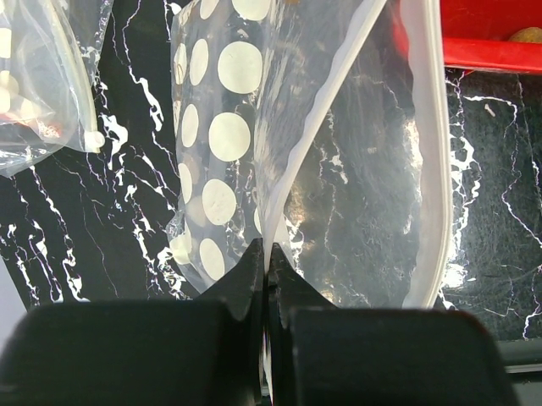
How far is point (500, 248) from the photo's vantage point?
0.891 feet

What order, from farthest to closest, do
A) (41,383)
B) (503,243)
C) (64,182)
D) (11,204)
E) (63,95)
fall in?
(11,204), (64,182), (63,95), (503,243), (41,383)

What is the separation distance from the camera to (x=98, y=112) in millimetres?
339

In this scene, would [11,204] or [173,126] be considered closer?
[173,126]

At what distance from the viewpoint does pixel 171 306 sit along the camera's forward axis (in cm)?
3.5

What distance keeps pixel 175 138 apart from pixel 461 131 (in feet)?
0.830

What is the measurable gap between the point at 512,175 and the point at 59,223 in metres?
0.462

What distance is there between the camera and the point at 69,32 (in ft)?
1.058

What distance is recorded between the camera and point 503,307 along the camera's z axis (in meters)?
0.282

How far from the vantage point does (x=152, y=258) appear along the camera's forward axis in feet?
1.195

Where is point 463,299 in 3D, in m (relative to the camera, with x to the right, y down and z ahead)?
(0.169, 0.083, 0.289)

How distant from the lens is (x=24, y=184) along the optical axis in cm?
38.7

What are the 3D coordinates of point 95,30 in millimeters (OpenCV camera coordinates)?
(-172, -170, 316)

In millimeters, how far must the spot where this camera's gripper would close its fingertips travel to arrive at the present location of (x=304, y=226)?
153

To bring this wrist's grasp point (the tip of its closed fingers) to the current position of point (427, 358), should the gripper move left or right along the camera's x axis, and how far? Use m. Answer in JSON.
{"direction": "right", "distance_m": 0.017}

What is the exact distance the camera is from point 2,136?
329 millimetres

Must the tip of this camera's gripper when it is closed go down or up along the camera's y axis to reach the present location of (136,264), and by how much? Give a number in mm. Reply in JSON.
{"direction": "down", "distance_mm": 47}

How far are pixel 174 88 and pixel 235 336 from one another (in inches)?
12.11

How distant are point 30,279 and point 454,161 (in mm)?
504

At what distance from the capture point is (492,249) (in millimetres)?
273

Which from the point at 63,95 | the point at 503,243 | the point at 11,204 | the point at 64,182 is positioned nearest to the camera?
the point at 503,243

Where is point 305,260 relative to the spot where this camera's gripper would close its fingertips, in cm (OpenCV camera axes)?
(3.3, 3.1, 16.0)

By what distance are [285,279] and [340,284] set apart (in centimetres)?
22.2

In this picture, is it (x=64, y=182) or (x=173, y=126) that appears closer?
(x=173, y=126)

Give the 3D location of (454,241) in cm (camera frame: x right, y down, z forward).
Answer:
(15.5, 3.0, 28.0)

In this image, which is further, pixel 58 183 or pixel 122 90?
pixel 58 183

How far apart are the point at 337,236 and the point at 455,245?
3.93 inches
